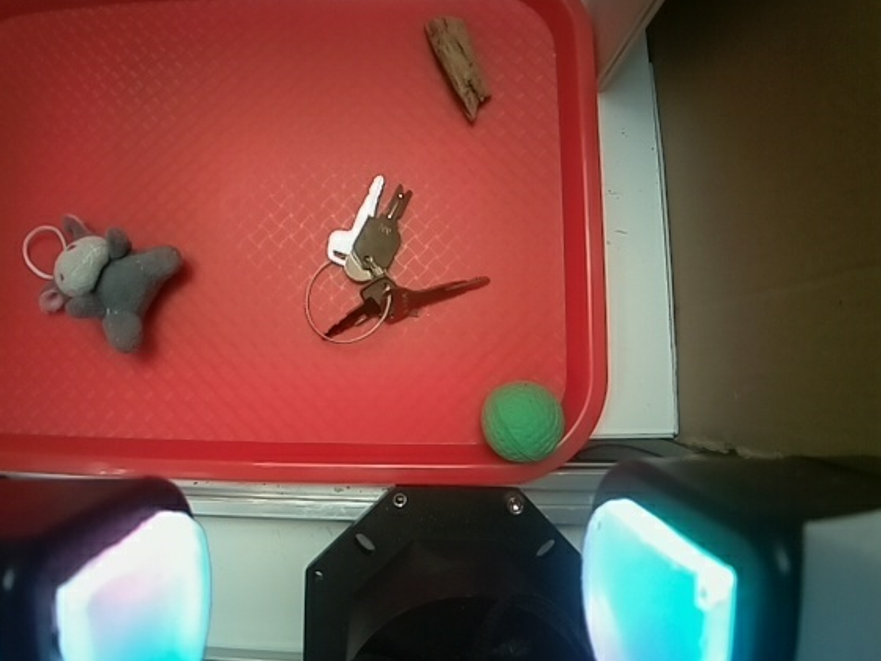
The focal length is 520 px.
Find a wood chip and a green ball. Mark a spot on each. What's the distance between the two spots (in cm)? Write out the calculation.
Wood chip: at (456, 66), depth ≈ 30.6 cm
Green ball: at (523, 418), depth ≈ 26.2 cm
Gap in the image plane ≈ 20.4 cm
Depth gap = 30.6 - 26.2 = 4.4 cm
Distance = √(gap in the image plane² + depth gap²) = √(20.4² + 4.4²) = 20.9 cm
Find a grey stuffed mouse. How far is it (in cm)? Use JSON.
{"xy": [101, 275], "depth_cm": 28.1}
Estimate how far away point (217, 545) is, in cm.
29.8
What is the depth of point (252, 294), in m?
0.307
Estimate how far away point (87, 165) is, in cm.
31.8
